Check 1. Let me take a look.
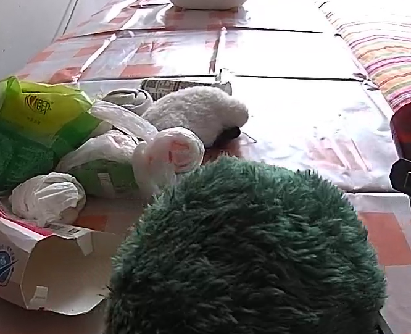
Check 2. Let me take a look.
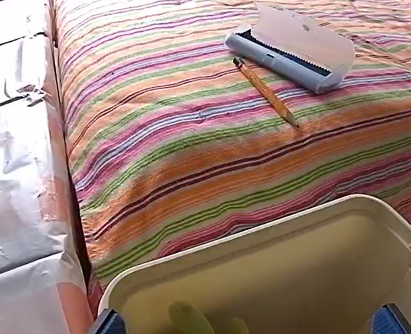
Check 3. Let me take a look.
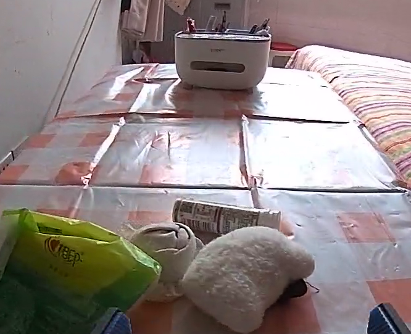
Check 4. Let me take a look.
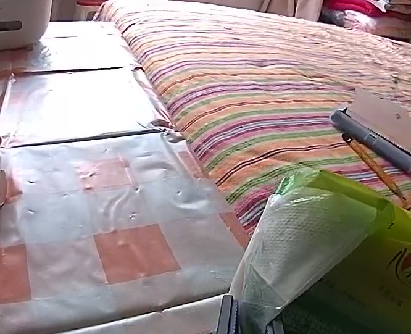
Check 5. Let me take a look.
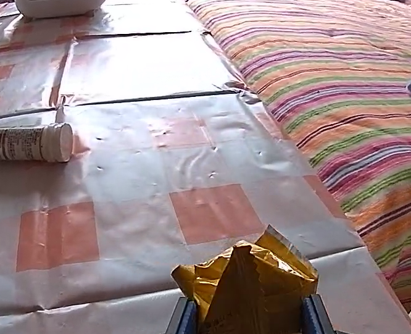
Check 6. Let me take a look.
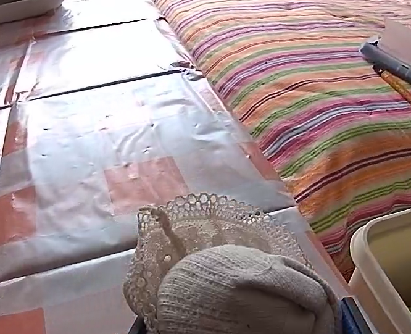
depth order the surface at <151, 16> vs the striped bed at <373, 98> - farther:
the surface at <151, 16>
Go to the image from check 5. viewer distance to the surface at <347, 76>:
0.506m
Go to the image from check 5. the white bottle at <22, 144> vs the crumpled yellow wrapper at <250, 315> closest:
the crumpled yellow wrapper
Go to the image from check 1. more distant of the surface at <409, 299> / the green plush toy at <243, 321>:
the surface at <409, 299>
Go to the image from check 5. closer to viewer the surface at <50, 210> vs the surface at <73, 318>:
the surface at <73, 318>
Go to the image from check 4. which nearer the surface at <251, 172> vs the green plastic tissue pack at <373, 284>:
the green plastic tissue pack at <373, 284>
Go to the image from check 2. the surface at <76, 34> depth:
0.592m
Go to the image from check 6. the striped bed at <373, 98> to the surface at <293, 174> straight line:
0.151m
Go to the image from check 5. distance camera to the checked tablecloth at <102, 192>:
0.277m
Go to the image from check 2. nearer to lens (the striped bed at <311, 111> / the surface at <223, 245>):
the surface at <223, 245>
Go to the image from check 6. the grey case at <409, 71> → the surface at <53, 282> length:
0.462m
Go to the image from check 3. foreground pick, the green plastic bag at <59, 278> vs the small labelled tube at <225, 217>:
the green plastic bag
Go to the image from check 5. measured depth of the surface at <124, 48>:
0.539m
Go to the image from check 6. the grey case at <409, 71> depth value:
0.432m
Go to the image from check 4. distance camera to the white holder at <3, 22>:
0.630m
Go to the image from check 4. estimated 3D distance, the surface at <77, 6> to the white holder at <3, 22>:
1.861m
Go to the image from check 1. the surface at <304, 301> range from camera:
0.074m
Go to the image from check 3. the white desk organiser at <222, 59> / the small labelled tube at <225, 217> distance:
0.493m
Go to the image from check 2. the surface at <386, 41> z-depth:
0.572m
